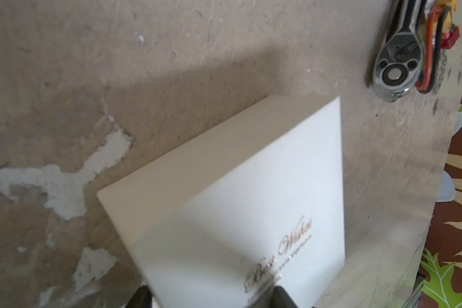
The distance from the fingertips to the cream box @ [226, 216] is 0.04m.
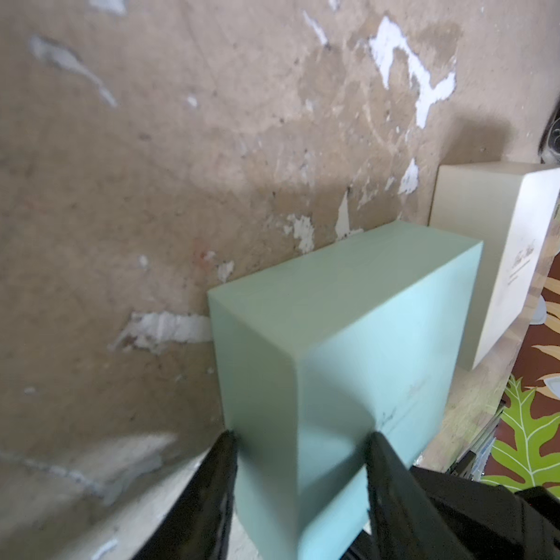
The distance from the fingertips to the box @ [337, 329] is 0.05m.
